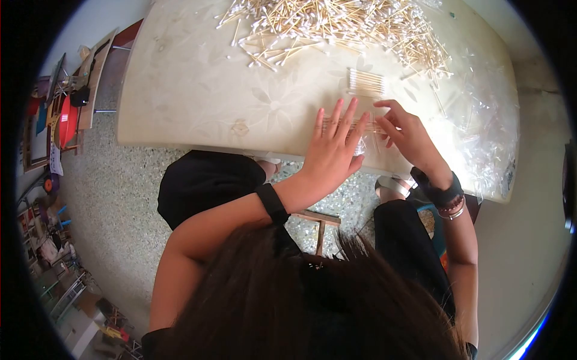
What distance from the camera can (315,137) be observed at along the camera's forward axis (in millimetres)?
279

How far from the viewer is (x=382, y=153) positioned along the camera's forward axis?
0.303 metres

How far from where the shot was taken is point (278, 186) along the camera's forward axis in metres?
0.242

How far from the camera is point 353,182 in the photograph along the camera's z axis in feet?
2.424

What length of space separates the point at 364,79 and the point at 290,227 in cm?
66.0

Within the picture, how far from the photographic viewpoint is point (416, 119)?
221mm

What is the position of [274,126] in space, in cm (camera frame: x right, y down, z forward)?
(-3.6, -10.4, 30.1)

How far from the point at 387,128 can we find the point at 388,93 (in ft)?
0.280

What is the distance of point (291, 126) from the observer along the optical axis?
11.82 inches

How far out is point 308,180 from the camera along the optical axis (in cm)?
24.9

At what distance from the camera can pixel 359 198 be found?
2.470 ft

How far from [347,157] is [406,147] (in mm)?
94

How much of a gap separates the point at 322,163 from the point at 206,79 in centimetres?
27.1

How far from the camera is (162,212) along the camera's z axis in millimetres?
239

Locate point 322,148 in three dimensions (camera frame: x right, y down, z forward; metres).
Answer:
(0.040, -0.057, 0.269)

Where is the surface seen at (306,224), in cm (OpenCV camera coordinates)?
(4.8, 16.5, 79.9)
